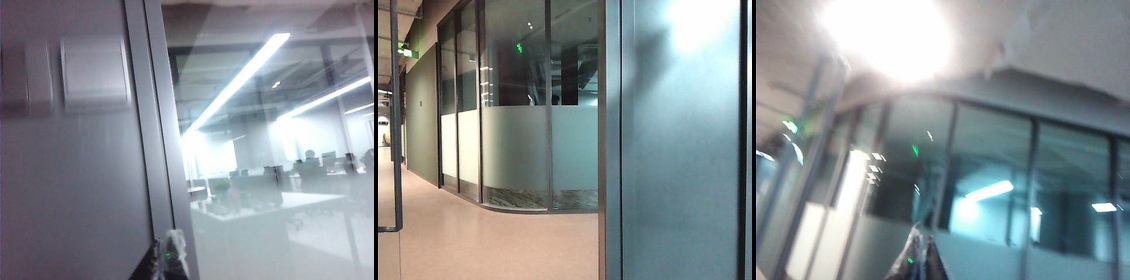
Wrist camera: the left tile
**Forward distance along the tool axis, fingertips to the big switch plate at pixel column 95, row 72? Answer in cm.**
~29.6 cm

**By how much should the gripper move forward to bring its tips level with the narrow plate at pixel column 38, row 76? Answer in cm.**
~26.9 cm

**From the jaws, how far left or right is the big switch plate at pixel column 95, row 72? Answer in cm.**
12.9 cm left

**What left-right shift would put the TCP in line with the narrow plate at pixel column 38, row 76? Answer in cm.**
19.3 cm left

